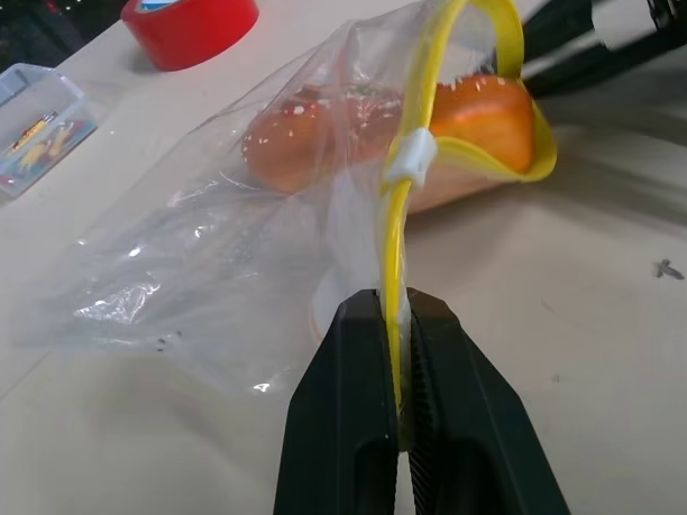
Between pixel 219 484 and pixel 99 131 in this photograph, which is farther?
pixel 99 131

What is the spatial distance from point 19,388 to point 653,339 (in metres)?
0.25

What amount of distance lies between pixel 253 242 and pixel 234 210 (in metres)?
0.03

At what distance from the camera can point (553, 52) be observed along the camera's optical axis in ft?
0.59

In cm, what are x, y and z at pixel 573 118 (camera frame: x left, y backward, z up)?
(-9.6, -18.6, 5.9)

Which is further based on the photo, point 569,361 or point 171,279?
point 171,279

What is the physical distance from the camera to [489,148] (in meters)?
0.15

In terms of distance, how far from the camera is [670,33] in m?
0.16

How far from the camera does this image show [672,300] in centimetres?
13.1

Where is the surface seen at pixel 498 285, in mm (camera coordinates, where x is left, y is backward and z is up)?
(-54, -153, -10)

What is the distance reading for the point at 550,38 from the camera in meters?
0.18

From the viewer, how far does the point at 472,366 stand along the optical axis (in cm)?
6.8

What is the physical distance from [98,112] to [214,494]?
0.35m

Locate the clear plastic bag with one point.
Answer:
(265, 229)

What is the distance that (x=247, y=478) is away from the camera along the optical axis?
0.14 metres

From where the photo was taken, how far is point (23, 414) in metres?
0.19

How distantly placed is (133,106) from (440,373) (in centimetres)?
38.0

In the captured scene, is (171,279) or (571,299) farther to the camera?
(171,279)
